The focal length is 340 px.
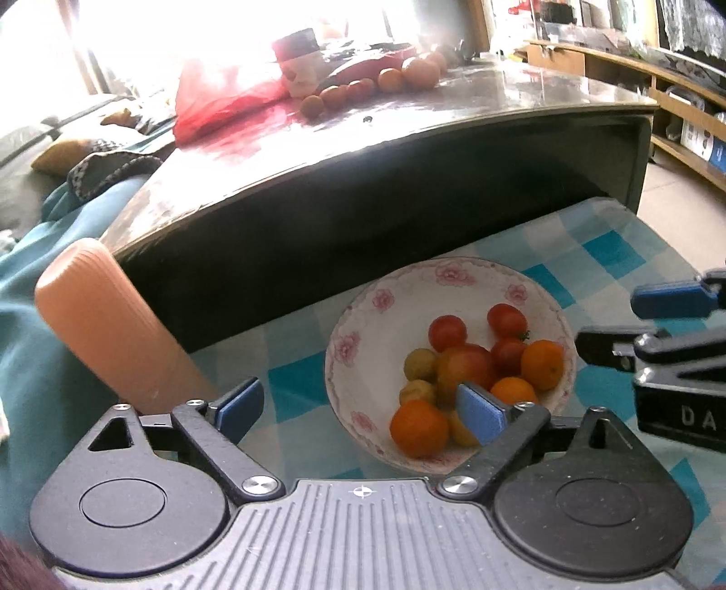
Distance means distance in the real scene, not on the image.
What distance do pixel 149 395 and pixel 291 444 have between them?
0.112 m

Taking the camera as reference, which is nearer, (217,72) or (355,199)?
(355,199)

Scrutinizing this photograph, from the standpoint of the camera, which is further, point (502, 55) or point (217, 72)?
point (502, 55)

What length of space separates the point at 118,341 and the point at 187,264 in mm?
111

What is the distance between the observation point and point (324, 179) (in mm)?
235

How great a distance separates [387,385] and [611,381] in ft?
0.582

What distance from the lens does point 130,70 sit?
163.4 centimetres

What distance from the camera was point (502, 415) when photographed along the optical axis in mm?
105

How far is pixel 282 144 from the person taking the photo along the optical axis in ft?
0.927

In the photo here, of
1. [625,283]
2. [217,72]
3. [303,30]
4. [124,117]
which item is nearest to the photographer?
[625,283]

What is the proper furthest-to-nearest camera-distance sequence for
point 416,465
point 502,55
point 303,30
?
point 502,55 > point 303,30 > point 416,465

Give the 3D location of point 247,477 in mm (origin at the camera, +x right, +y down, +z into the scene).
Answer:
(-24, 35, 60)

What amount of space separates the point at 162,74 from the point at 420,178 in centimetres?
276.6

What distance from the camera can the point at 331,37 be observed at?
1.228 m

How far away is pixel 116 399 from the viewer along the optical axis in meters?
0.239

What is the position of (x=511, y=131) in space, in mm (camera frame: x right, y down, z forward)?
(127, -149, 242)

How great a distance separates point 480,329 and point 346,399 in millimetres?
118

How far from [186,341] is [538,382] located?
321 mm

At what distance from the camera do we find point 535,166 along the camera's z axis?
277 millimetres

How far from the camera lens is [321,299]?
326 mm

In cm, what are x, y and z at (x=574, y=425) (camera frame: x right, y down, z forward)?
(6.5, 3.6, 8.4)

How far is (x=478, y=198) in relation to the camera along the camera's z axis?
0.943 feet
